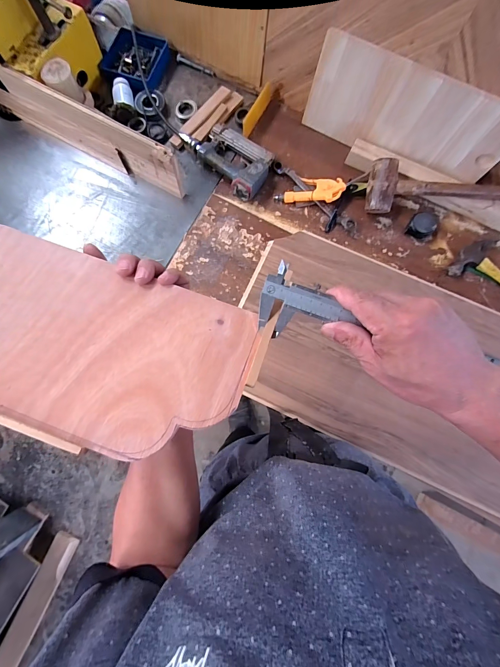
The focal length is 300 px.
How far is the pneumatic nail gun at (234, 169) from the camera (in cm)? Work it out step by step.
Opposite edges: (198, 147), (261, 188)
True size ≈ 18.2 cm
Size in pixels = √((261 - 198)² + (188 - 147)²) = 75 px
Depth = focal length · true size / size in pixels = 300 · 18.2 / 75 = 72.8 cm
